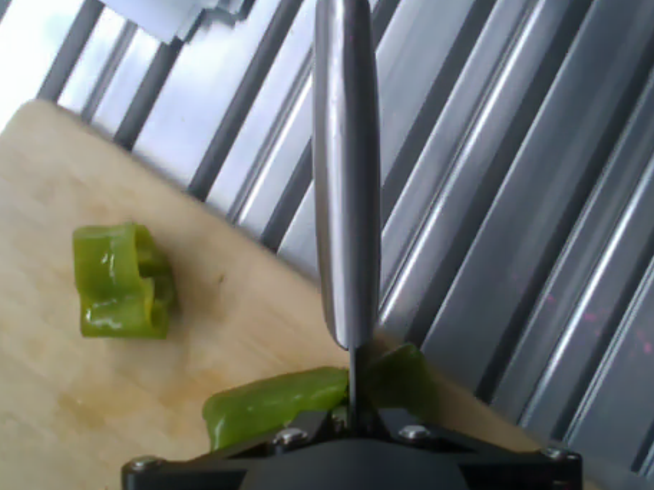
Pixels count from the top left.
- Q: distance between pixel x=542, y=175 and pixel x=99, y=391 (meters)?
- 0.217 meters
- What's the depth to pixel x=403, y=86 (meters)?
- 0.296 meters
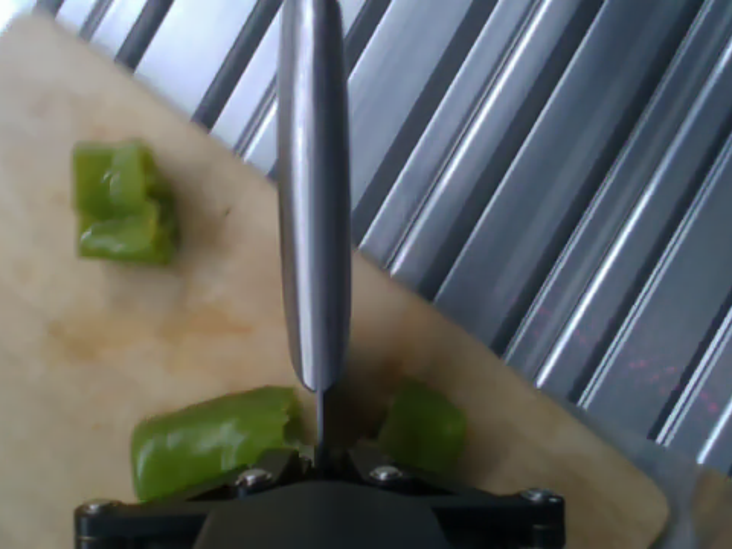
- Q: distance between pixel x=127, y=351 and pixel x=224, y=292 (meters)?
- 0.046 meters
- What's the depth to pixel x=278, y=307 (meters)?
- 0.275 meters
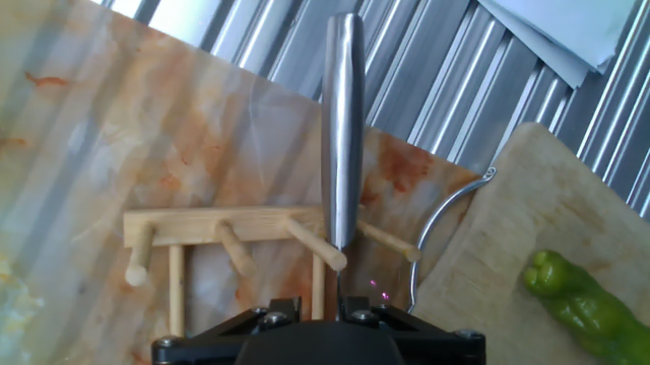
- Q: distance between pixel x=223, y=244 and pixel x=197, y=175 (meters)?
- 0.048 meters
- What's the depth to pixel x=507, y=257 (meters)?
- 0.367 meters
